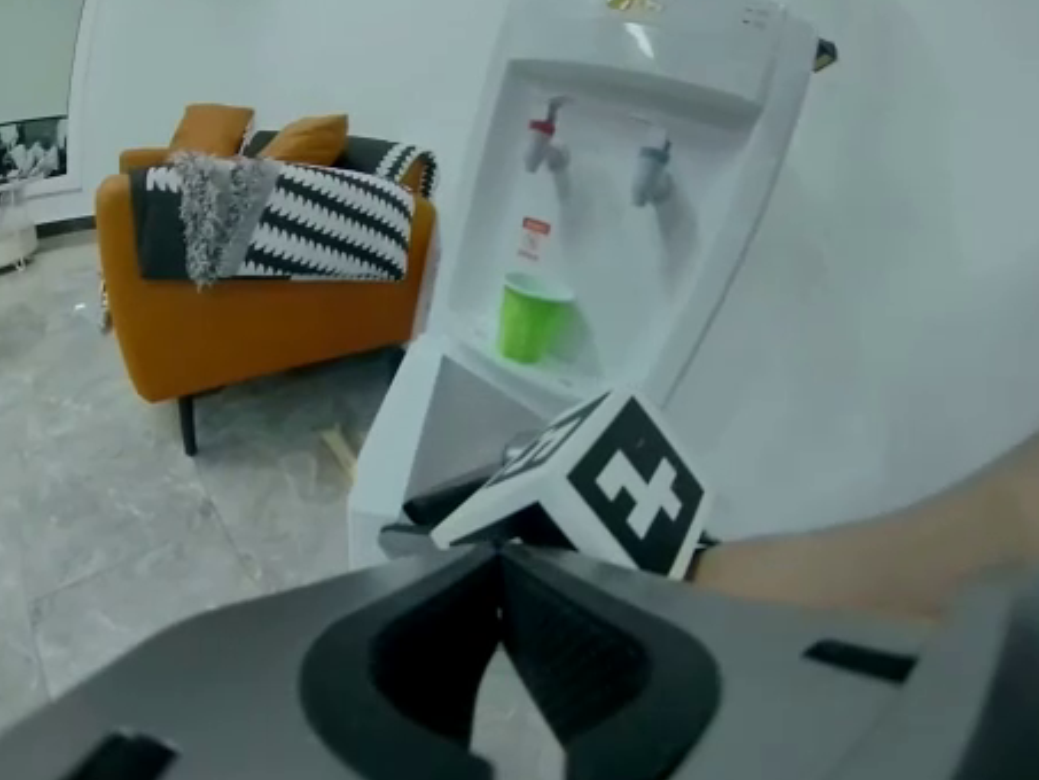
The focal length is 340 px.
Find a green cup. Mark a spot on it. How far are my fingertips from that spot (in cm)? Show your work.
Where the fingertips would meet: pixel (526, 535), depth ≈ 11.0 cm
Green cup: pixel (537, 303), depth ≈ 30.7 cm
Forward = object depth − fingertip depth = 30.7 − 11.0 = 19.7 cm
Right of the fingertips ≈ 2.3 cm
Down from the fingertips ≈ -11.9 cm
Total distance = √(forward² + right² + down²) = √(19.7² + 2.3² + (-11.9)²) = 23.1 cm
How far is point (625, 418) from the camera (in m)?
0.124
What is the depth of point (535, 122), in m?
0.272
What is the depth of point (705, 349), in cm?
52.9
